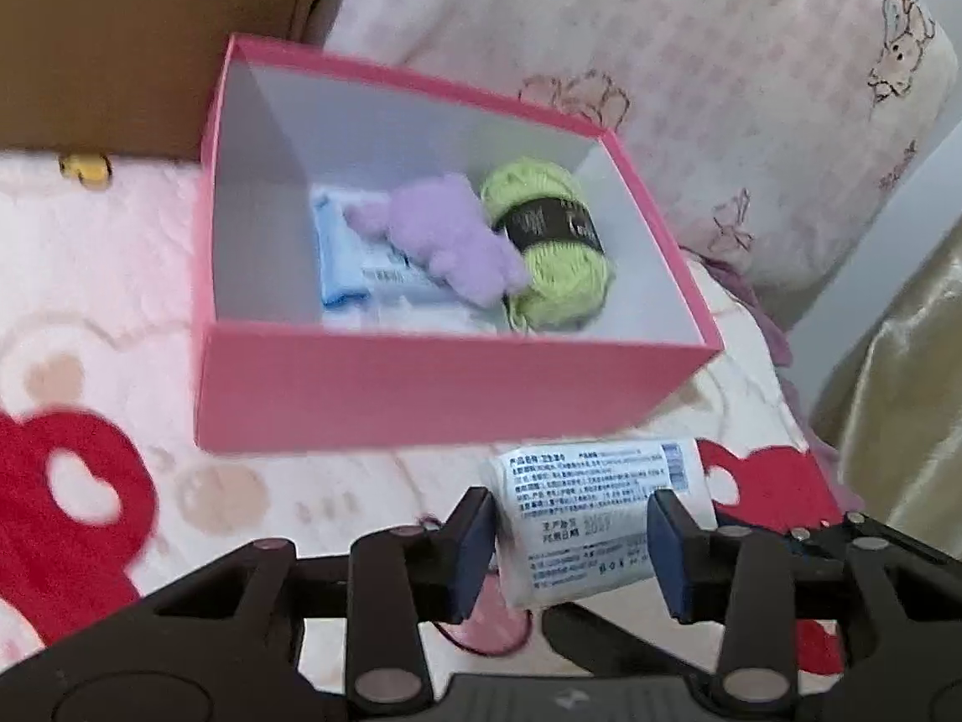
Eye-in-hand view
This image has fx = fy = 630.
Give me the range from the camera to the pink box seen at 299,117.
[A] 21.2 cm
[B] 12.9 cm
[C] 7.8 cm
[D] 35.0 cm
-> D
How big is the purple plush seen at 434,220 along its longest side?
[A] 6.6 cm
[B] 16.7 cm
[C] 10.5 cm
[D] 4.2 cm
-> C
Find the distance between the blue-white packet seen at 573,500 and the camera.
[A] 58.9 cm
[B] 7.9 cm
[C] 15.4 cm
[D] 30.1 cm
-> C
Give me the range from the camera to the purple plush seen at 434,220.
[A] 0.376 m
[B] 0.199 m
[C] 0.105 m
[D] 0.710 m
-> A
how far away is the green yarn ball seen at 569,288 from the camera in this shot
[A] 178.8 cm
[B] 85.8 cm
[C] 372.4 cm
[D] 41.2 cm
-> D
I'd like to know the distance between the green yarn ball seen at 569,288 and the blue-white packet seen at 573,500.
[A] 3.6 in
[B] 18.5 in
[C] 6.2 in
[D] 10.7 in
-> D
